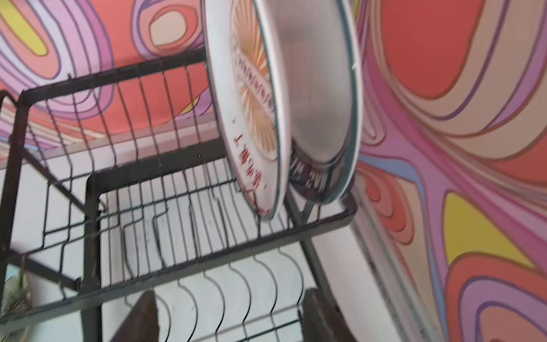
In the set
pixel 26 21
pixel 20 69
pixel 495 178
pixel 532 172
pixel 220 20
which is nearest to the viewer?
pixel 220 20

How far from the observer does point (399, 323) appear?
0.460 metres

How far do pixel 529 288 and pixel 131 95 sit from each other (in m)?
0.556

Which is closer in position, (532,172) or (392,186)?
(532,172)

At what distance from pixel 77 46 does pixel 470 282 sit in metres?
0.577

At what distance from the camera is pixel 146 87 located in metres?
0.520

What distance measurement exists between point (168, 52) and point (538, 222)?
47.8 centimetres

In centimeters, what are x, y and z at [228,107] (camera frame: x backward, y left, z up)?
(-31.9, 4.9, 6.2)

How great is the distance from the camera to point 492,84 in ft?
0.987

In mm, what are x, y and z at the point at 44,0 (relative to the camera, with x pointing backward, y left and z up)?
(-360, 307, 211)

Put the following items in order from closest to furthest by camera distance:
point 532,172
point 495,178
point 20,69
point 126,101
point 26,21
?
point 532,172 → point 495,178 → point 26,21 → point 20,69 → point 126,101

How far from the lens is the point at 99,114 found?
53.2cm

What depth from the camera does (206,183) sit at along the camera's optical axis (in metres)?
0.500

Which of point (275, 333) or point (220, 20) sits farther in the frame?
point (275, 333)

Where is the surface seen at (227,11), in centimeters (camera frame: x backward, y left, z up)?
(-25.3, 4.1, 12.8)

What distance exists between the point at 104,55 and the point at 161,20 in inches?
4.26

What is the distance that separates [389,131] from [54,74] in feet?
1.697

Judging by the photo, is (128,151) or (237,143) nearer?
(237,143)

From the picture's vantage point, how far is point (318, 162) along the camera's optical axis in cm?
25.9

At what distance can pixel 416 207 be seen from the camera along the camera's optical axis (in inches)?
17.68

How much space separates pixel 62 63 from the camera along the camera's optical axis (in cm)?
43.7

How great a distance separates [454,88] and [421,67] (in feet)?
0.168

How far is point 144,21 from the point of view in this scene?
1.407ft
